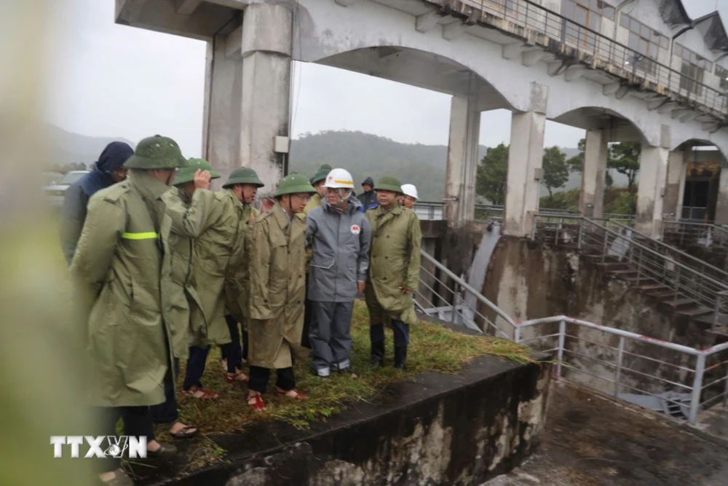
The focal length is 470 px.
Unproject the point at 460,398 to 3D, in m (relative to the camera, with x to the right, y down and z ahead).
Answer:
(0.80, 1.28, 3.90)

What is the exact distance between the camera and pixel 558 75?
1214 cm

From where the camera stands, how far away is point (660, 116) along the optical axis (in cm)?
1538

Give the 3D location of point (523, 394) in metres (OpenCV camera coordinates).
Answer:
(1.55, 1.48, 4.61)

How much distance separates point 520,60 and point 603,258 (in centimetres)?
501

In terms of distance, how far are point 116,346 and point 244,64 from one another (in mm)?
5972

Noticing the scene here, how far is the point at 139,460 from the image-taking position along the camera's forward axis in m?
2.44

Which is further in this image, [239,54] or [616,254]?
[616,254]

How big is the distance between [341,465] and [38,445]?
2804 millimetres

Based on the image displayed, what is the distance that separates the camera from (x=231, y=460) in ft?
8.39

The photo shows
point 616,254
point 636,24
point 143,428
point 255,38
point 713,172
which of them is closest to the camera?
point 143,428

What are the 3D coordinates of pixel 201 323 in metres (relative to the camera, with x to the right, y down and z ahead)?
(-1.05, 0.52, 3.06)

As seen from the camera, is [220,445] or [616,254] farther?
[616,254]

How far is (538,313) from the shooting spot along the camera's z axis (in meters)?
11.6

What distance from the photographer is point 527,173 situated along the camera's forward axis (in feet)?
39.0

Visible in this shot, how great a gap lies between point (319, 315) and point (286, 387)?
0.62 m

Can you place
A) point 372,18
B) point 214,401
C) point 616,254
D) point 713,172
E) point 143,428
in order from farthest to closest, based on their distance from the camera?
1. point 713,172
2. point 616,254
3. point 372,18
4. point 214,401
5. point 143,428

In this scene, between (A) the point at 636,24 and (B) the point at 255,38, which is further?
(A) the point at 636,24

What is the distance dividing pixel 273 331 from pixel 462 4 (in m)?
7.80

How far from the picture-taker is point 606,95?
1339cm

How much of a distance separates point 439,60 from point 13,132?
11.4 m

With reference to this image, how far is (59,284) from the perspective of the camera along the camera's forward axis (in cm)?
63

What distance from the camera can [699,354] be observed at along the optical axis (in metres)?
5.20
